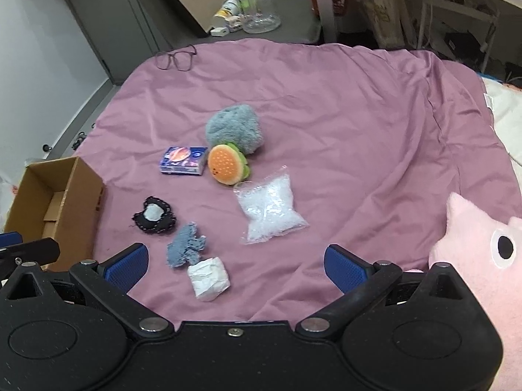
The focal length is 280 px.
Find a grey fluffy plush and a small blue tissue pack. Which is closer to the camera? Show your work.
Grey fluffy plush: pixel (234, 124), depth ≈ 38.0 cm
Small blue tissue pack: pixel (179, 159), depth ≈ 43.3 cm
Compare the depths: 38.0 < 43.3
Closer to the camera: grey fluffy plush
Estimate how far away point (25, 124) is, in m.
1.143
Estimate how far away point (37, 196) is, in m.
0.443
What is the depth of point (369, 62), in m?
0.467
